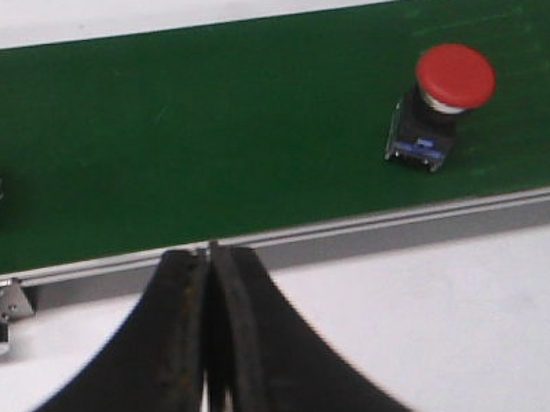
- Can you tell whether the red button is broader than 7cm? Answer yes or no.
- no
